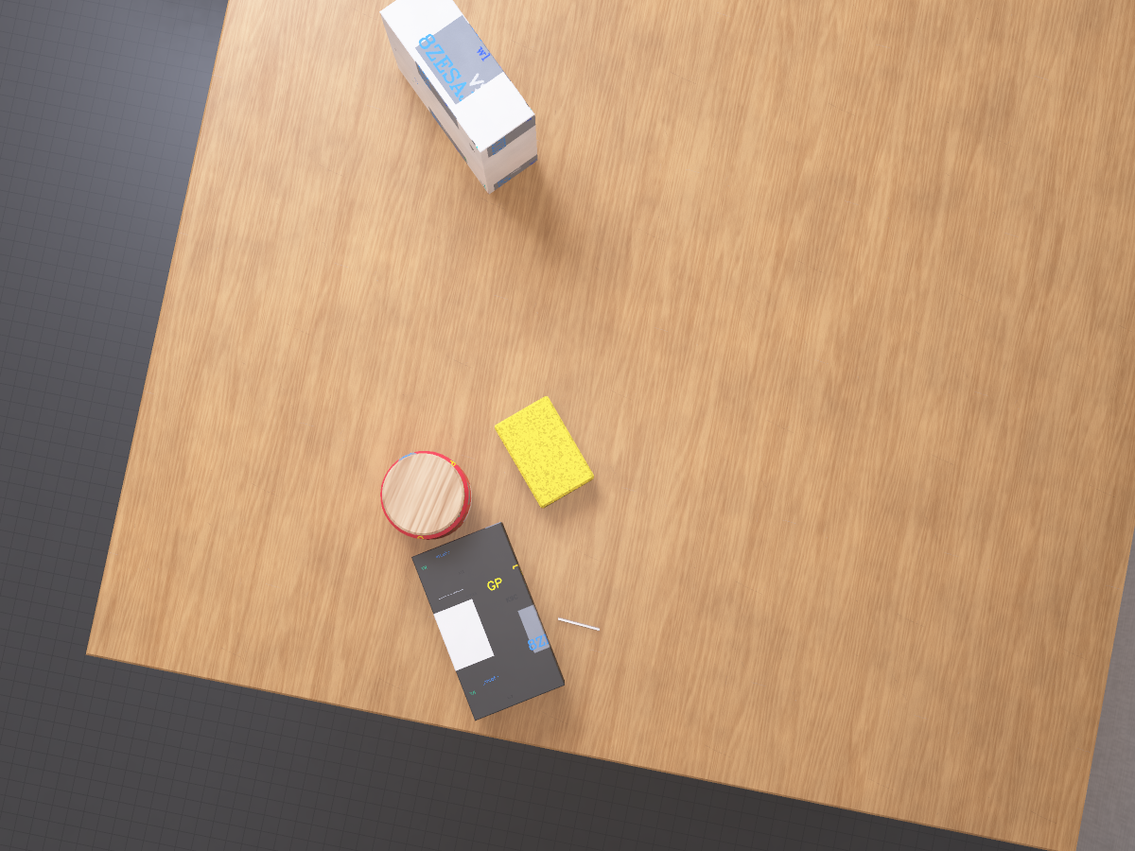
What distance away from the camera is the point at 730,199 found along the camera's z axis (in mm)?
1892

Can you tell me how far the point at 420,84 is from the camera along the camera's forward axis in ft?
5.89

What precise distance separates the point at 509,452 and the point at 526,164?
0.939 ft

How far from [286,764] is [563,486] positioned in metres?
1.04

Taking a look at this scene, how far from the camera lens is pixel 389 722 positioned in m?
2.71

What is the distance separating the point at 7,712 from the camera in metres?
2.71

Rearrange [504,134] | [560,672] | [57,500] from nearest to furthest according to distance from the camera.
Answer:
[504,134]
[560,672]
[57,500]

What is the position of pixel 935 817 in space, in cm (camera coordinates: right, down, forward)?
(35.9, 38.2, 185.1)

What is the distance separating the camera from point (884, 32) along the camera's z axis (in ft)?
6.25

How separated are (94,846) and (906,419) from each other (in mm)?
1432

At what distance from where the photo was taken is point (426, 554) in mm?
1803

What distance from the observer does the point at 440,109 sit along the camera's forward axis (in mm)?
1775

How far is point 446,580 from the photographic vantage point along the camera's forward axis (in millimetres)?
1802

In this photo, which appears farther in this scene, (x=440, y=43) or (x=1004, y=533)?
(x=1004, y=533)

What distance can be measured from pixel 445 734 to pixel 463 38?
1.28 meters

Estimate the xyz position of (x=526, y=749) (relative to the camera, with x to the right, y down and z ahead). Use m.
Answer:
(-0.059, 0.462, 2.707)

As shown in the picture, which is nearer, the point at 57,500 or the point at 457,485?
the point at 457,485
